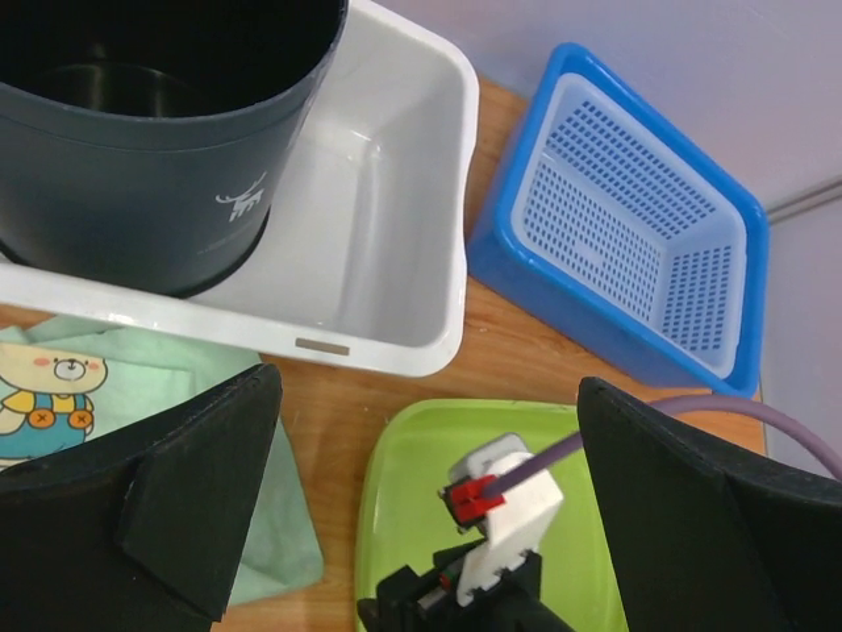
Along the gripper's pointing direction, the green cloth at (155, 369) lies ahead of the fingertips by 15 cm.
Taken left-right from the claw, the green cloth at (155, 369) is located 23 cm left.
